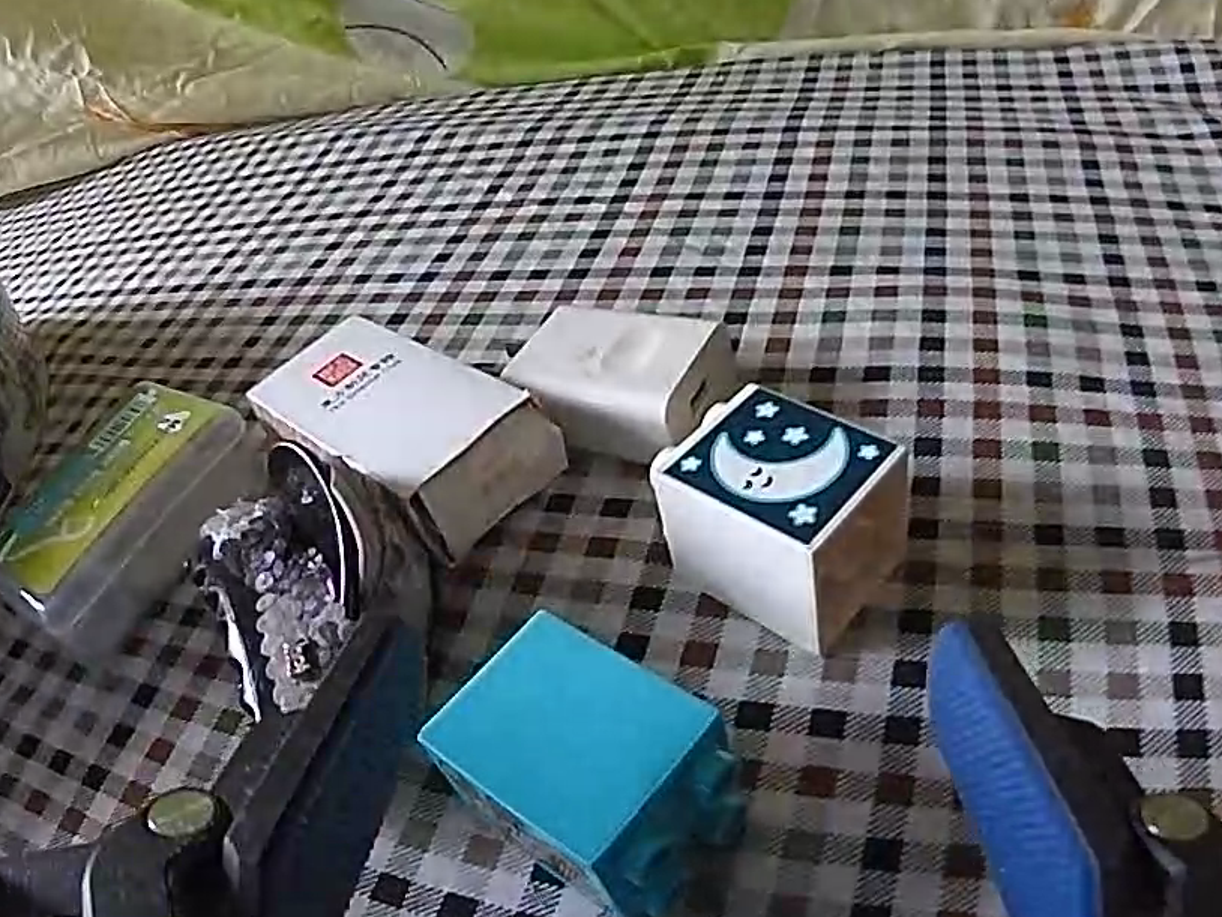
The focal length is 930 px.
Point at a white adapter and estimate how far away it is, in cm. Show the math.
Position in the image: (619, 377)
Endpoints: (562, 427), (680, 317)
Size in pixels = √((680 − 562)² + (427 − 317)²) = 161 px
Actual size ≈ 4.0 cm
Distance = focal length × actual size / size in pixels = 930 × 4.0 / 161 = 23.1 cm
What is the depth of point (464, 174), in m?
0.365
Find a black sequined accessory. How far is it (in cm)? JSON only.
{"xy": [288, 572], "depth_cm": 17.0}
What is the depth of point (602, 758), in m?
0.127
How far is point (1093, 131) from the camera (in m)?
0.312
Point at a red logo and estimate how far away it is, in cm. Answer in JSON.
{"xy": [335, 371], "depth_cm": 22.5}
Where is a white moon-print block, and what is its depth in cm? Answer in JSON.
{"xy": [784, 512], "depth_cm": 15.8}
